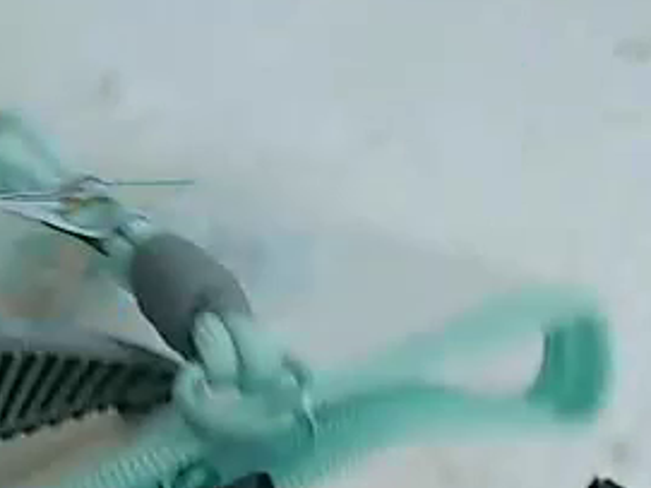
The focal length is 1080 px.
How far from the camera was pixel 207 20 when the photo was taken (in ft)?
1.35

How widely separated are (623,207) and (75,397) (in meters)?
0.25

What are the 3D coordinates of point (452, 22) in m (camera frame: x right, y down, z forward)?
(0.049, -0.085, 0.425)

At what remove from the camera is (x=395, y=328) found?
36.6 cm

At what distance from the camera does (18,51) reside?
0.40 meters

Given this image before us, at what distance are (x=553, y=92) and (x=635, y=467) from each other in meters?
0.15

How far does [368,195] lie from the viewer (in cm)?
38.8

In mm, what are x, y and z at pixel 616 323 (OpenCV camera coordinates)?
(101, 28, 373)

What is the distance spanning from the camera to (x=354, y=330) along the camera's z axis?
0.36m

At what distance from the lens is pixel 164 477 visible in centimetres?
20.5

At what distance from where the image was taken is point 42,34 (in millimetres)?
399

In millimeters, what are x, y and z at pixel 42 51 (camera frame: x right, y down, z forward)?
(-101, -68, 396)

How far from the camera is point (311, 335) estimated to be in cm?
36.2

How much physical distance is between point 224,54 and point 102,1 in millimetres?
49

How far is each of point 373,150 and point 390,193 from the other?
18 millimetres

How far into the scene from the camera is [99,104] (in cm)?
39.1

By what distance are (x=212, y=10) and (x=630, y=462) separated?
8.77 inches

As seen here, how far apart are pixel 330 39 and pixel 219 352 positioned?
231 mm
